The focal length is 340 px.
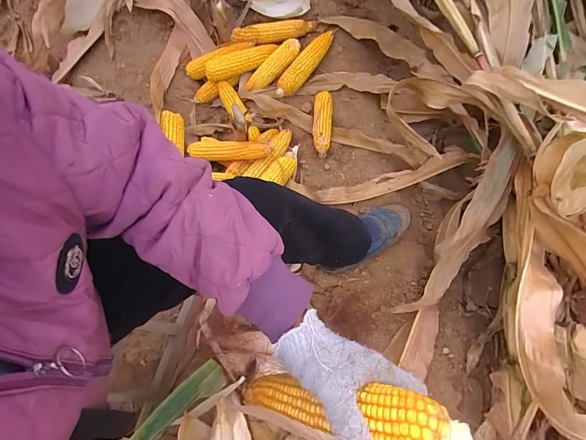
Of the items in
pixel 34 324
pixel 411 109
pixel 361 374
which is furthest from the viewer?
pixel 411 109

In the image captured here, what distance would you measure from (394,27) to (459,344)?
82.2 centimetres

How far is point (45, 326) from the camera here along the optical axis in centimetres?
23.3

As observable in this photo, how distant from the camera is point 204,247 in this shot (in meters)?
0.31

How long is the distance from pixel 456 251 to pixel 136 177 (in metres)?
0.61

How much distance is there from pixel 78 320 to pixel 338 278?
1.909ft

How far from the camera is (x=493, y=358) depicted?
796 millimetres

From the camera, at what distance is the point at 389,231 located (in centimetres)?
72.9

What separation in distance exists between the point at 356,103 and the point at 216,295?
2.198 feet

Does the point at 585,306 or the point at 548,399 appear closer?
the point at 548,399

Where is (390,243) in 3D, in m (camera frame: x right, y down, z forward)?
(0.211, 0.050, 0.733)

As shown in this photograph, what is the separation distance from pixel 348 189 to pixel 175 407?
22.59 inches

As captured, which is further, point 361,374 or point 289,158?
point 289,158

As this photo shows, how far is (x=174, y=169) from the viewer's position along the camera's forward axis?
303 mm

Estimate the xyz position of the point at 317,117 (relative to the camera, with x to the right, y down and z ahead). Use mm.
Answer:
(59, -245, 809)

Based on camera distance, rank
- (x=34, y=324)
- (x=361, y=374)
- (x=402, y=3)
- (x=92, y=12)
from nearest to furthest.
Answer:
1. (x=34, y=324)
2. (x=361, y=374)
3. (x=402, y=3)
4. (x=92, y=12)

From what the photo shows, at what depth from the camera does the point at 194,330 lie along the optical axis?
756 mm

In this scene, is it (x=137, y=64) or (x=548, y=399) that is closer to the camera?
(x=548, y=399)

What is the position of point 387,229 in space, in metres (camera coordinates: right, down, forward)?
(0.204, 0.020, 0.730)

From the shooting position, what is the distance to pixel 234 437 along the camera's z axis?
628mm

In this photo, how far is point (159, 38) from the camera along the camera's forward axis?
36.92 inches

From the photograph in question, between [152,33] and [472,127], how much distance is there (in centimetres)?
88.1

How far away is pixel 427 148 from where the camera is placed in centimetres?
66.2
